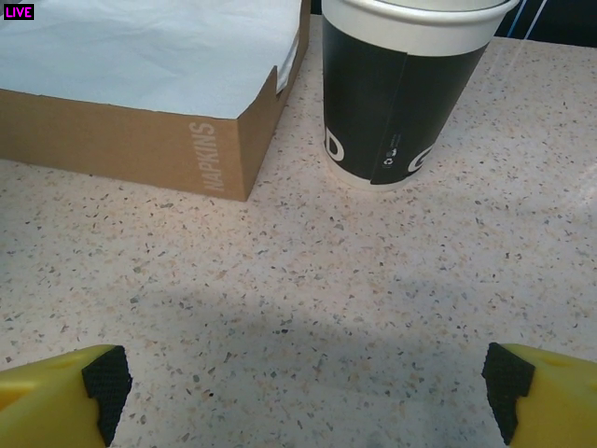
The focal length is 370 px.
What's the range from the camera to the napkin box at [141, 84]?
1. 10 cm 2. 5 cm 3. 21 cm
3. 21 cm

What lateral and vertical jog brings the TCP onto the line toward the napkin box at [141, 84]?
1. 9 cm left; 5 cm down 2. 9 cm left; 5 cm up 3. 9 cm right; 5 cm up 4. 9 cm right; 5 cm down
2. 9 cm left; 5 cm up

